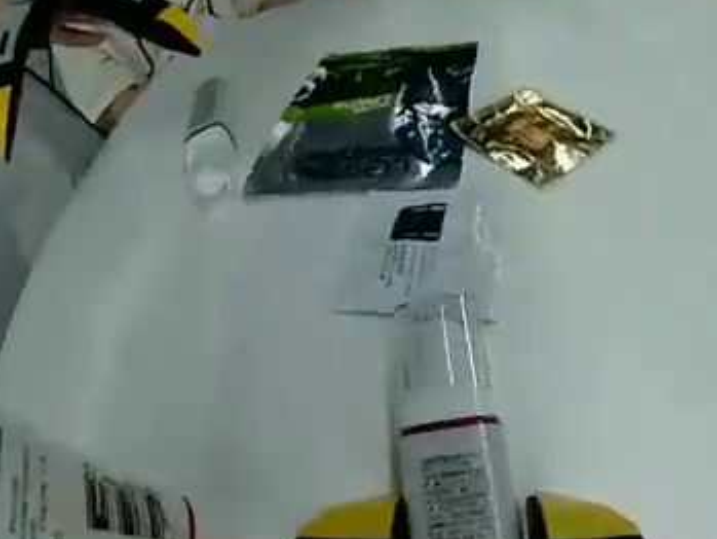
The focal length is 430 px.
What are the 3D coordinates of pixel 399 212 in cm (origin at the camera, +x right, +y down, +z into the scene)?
(1.8, -2.6, 19.5)

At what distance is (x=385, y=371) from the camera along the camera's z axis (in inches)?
5.99

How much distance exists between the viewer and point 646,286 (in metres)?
0.140

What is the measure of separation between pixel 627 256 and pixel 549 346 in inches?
2.13

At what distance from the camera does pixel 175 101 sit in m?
0.365

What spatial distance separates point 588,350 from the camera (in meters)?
0.133

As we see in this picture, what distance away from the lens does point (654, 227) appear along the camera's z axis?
154mm

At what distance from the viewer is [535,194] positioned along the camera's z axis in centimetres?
18.1

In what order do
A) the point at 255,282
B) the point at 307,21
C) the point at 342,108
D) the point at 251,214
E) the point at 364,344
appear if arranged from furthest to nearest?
the point at 307,21 > the point at 342,108 > the point at 251,214 > the point at 255,282 > the point at 364,344

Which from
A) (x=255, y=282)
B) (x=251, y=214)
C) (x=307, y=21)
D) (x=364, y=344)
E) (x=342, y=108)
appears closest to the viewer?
(x=364, y=344)

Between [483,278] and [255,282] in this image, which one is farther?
[255,282]

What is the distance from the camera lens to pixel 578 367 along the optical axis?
13.1cm

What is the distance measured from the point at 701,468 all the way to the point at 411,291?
126 mm

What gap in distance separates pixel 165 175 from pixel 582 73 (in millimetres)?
288

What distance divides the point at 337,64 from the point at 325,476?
281mm

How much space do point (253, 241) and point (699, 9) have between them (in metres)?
0.474

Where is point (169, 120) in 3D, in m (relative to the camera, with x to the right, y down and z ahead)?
(-0.173, -0.130, 0.343)

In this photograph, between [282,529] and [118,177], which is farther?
[118,177]

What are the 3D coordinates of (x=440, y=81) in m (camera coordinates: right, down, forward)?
(0.046, -0.120, 0.254)

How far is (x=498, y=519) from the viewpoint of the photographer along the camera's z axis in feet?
0.278

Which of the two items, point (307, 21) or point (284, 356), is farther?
point (307, 21)

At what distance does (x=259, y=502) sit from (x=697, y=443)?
6.03 inches

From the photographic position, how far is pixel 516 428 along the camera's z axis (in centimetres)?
12.6
